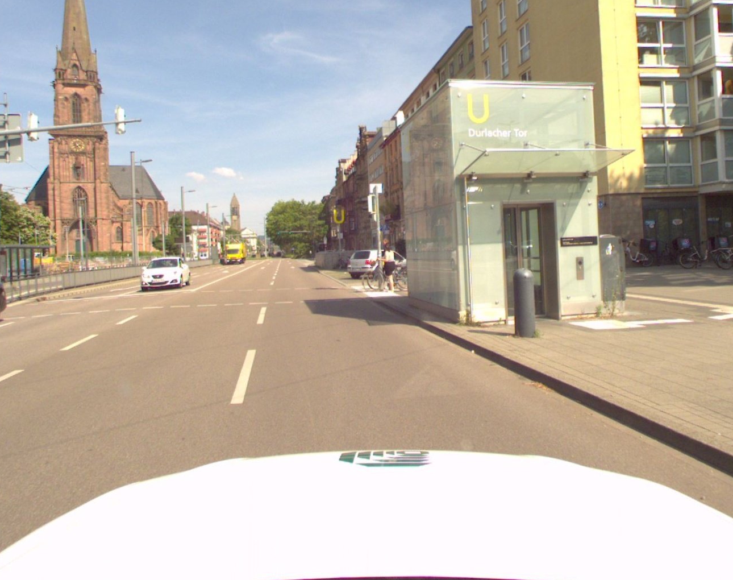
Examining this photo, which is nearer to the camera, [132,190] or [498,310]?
[498,310]

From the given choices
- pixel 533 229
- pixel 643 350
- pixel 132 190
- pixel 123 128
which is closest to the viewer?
pixel 643 350

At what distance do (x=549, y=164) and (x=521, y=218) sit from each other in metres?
1.34

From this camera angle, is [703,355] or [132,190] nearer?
[703,355]

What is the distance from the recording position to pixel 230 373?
6.83 meters

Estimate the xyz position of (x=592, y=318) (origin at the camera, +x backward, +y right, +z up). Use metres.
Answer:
(-9.96, 4.10, -0.49)

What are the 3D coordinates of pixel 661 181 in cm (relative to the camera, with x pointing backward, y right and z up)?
(-2432, 1335, 485)

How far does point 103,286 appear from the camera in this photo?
31290 millimetres

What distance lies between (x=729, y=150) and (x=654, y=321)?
18.6m

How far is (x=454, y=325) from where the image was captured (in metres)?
9.39

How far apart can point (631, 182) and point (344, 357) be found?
2097 cm

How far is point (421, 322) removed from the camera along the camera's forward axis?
10.4 meters

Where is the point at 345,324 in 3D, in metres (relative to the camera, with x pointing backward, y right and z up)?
(-10.75, -0.39, -0.63)

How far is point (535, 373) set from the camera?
6.22 metres

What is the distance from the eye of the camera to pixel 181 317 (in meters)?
12.9

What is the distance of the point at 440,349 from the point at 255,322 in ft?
16.4

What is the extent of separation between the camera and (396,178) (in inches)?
2650

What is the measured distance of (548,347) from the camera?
7264mm

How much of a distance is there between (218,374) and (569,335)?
192 inches

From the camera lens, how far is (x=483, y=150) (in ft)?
31.4

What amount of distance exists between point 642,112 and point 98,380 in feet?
80.9

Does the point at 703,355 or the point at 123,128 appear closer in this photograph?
the point at 703,355

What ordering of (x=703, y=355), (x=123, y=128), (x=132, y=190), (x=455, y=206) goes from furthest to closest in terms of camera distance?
(x=132, y=190) > (x=123, y=128) > (x=455, y=206) > (x=703, y=355)
